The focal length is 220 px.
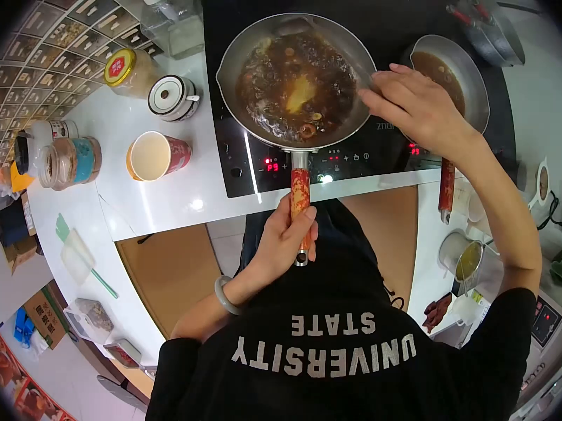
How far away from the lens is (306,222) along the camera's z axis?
0.892 feet

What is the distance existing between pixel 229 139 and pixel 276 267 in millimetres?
230

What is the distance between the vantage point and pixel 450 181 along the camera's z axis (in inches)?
10.85

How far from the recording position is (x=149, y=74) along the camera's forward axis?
30.7cm

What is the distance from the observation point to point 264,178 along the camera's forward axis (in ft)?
1.21

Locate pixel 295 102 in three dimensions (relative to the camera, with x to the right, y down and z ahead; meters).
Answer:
(0.023, -0.183, 0.332)

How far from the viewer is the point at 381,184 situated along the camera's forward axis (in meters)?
0.47

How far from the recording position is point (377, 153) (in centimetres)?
36.3

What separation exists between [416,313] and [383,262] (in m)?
0.25

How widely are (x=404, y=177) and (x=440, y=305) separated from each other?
546 mm

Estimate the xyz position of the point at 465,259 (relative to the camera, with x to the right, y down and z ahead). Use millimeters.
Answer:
(568, 145, 469)

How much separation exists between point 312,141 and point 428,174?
0.35 metres

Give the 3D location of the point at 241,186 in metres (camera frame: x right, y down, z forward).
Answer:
(-0.069, -0.042, 0.371)

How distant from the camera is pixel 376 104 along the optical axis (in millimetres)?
185

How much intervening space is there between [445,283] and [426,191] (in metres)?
0.38

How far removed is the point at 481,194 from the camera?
18.1 cm

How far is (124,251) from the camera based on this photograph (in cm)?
52.9
